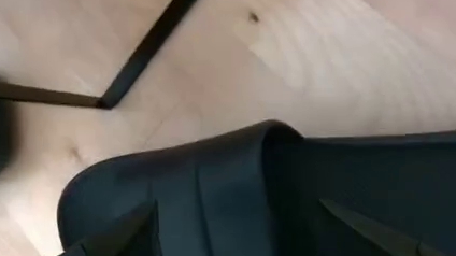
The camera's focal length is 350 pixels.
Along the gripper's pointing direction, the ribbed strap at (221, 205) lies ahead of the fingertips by 2.8 centimeters.
